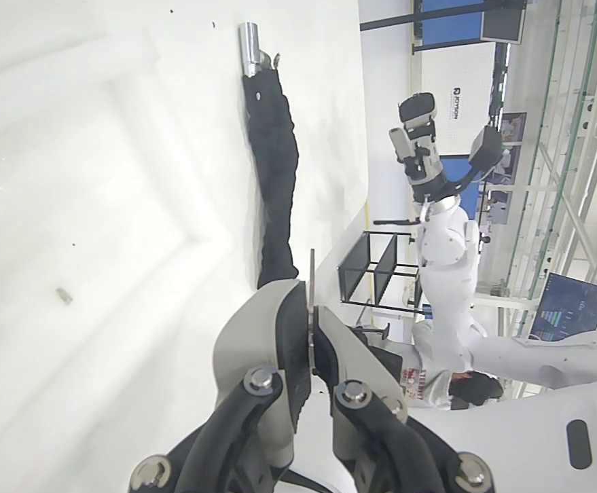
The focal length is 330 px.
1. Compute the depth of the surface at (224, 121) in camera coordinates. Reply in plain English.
Close to 34.4 centimetres.
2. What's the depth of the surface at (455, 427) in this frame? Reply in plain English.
Roughly 42.8 centimetres.
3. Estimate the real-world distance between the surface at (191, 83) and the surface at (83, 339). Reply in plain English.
About 22.9 centimetres.
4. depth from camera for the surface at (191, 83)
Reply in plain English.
Approximately 30.5 centimetres.
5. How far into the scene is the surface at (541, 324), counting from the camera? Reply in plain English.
Roughly 267.5 centimetres from the viewpoint.
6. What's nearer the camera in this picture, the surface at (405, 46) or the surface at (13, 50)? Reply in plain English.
I'd say the surface at (13, 50).
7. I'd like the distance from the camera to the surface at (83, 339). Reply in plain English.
About 20.2 centimetres from the camera.
